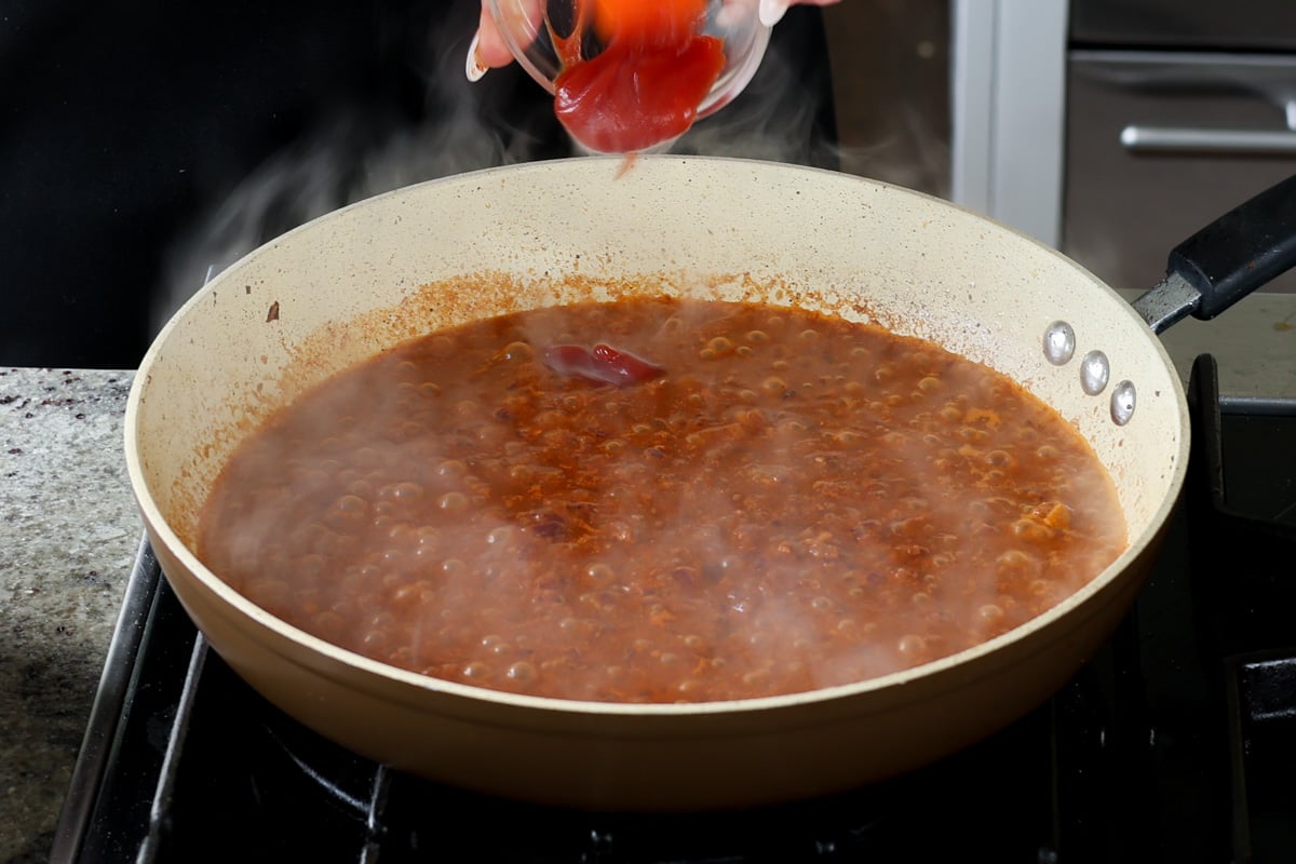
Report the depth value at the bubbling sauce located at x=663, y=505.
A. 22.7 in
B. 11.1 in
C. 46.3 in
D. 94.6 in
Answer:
A. 22.7 in
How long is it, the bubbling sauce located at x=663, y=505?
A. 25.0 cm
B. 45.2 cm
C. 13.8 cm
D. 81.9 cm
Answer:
A. 25.0 cm
